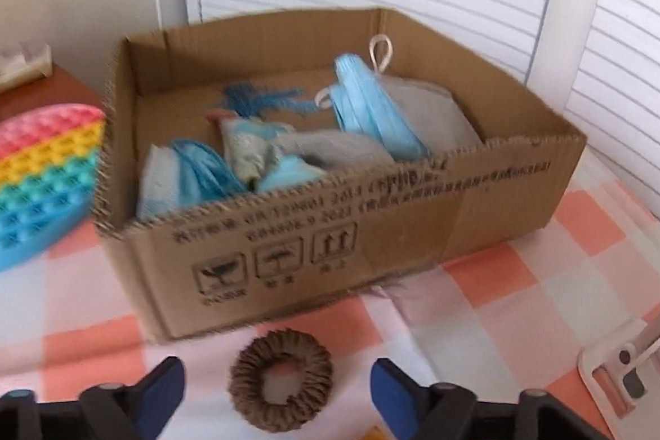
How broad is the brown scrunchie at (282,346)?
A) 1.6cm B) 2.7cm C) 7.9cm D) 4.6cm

D)

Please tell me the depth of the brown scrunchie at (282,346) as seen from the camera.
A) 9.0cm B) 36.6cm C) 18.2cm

C)

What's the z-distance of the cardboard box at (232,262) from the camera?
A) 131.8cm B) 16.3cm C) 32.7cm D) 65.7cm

B)

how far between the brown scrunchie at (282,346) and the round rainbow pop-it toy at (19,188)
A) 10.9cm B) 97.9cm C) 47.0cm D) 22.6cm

D)

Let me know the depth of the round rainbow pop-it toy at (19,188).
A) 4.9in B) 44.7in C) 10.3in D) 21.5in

C)

